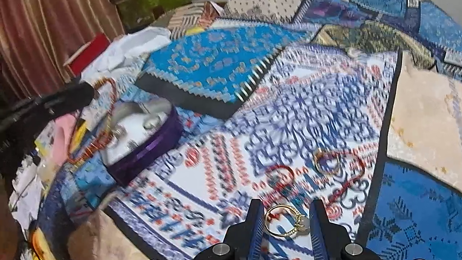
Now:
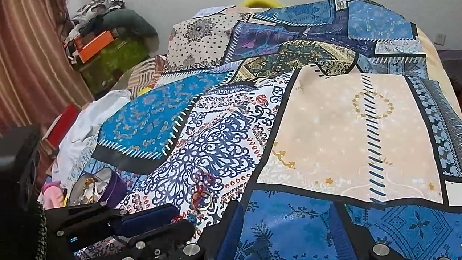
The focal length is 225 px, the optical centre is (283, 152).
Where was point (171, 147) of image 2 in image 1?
[248, 92]
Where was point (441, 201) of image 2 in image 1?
out of view
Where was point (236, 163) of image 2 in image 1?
[357, 128]
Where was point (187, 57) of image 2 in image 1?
[253, 7]
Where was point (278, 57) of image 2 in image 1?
[361, 33]
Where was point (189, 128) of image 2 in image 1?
[273, 77]
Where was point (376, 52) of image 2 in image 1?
[446, 59]
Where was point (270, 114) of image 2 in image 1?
[385, 88]
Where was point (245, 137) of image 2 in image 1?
[365, 103]
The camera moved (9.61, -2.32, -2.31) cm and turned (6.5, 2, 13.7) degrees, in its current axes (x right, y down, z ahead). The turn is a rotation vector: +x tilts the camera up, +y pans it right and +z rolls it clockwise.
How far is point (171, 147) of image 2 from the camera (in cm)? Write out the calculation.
Same point in image 1: (248, 92)
Lens distortion: too large to triangulate
Depth by eye ≈ 29.4 cm
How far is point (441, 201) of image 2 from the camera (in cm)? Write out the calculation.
Same point in image 1: out of view, so can't triangulate
Depth by eye ≈ 15.3 cm
